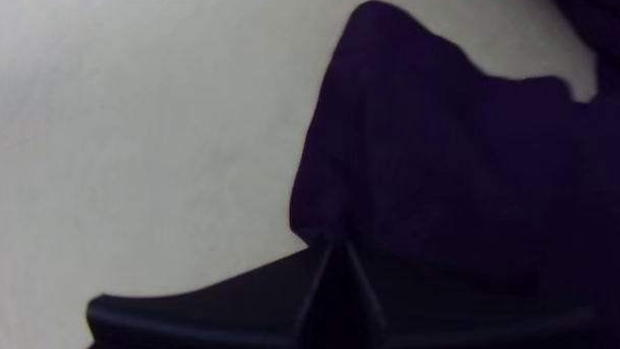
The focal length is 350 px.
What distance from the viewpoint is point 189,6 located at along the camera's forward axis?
0.555 feet

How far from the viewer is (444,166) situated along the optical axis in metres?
0.111

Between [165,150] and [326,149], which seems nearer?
[326,149]

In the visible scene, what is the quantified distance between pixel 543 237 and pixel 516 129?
0.133 ft

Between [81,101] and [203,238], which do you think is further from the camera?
[81,101]

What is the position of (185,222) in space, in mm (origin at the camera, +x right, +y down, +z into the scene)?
(-50, 20, 136)

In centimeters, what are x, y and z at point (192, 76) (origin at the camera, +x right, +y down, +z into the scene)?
(-5.5, -4.5, 15.5)

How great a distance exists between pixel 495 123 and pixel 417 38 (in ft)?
0.146

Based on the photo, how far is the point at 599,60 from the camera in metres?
0.117

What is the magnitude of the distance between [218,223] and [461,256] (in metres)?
0.089

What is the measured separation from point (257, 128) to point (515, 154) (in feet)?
0.326

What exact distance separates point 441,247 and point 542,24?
11.8 centimetres

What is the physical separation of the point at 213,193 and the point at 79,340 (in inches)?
4.18

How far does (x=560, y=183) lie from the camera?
0.103 m

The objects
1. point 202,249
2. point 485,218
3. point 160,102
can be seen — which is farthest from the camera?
point 160,102

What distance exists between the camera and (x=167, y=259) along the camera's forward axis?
0.437ft

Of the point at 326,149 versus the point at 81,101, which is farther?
the point at 81,101

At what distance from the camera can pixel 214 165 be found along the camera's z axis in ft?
0.459

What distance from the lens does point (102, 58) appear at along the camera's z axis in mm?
174

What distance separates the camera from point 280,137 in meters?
0.137

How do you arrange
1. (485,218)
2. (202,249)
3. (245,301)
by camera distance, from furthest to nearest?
(202,249)
(485,218)
(245,301)

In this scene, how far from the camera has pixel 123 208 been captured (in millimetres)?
144

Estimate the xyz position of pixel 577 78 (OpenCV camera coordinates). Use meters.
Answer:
(0.117, -0.041, 0.119)
